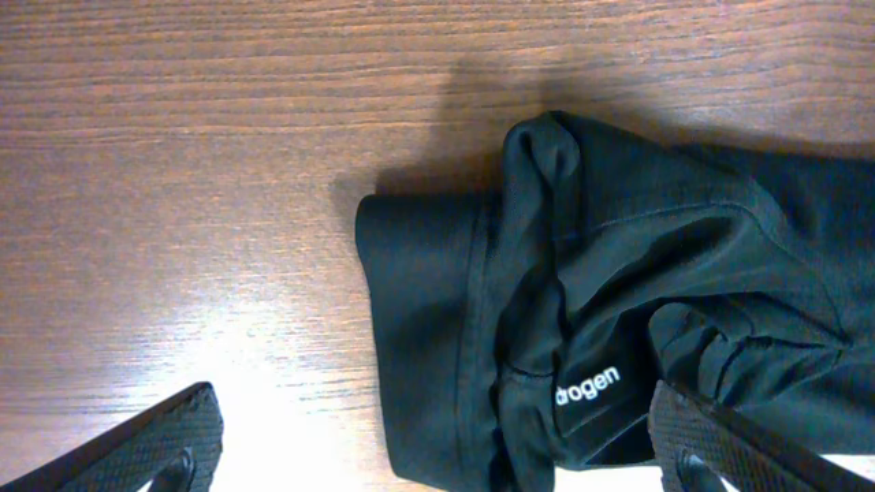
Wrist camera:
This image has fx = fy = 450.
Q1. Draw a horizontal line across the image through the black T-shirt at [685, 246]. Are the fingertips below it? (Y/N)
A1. Y

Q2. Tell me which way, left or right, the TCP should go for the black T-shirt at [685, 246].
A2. Right

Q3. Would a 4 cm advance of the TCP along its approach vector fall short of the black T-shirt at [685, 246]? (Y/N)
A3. Y

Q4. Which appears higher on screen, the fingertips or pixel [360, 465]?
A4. The fingertips

